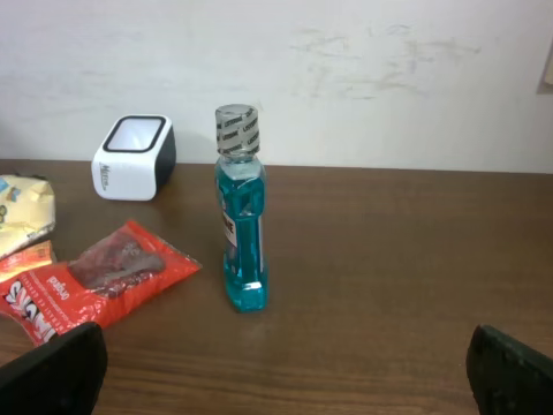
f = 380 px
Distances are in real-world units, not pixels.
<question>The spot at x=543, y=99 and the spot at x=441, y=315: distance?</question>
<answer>approximately 412 mm</answer>
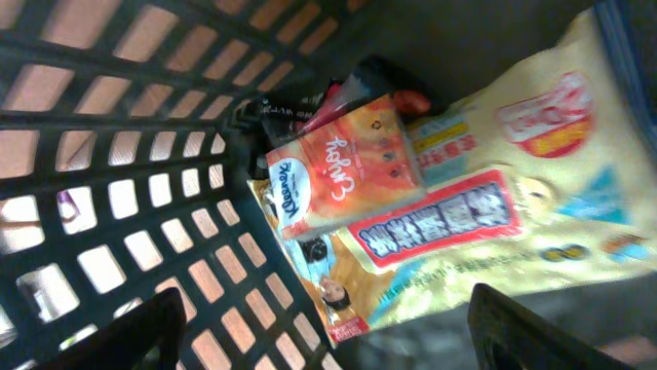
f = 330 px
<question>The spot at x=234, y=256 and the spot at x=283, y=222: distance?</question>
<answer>approximately 72 mm</answer>
